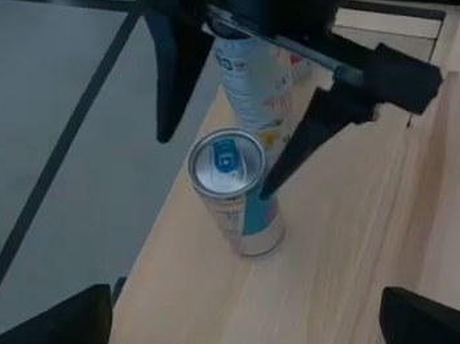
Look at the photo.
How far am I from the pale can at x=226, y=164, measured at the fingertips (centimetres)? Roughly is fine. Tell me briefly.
The pale can at x=226, y=164 lies roughly 18 centimetres from the fingertips.
